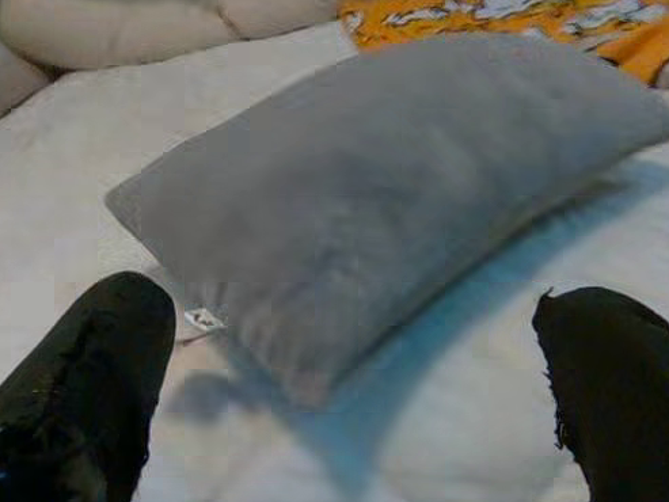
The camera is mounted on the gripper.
distance camera the point at 430,284
Use inches.

12.1

What's the distance from my viewpoint to the point at 234,422? Use inches.

13.6

what is distance of the point at 455,12 to the camera
Use inches.

43.5

How far from the point at 234,422 is the point at 455,12? Use inches.

39.3

